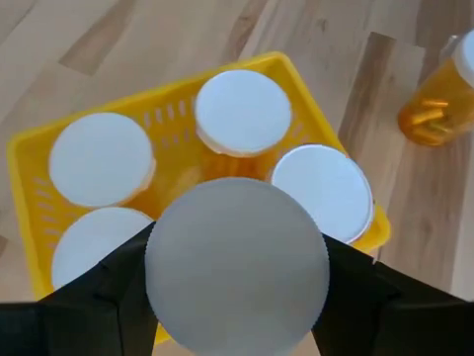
- How about the white cap @ (102,156), does it exceed 4 in across? Reply YES or NO.
- NO
- Next: the white cap @ (102,156) or the slotted yellow plastic basket, which is closer to the camera?
- the white cap
- how far away is the bottle @ (464,94) from the camera in this shot
(in inches) Roughly is fine.
- around 7 in
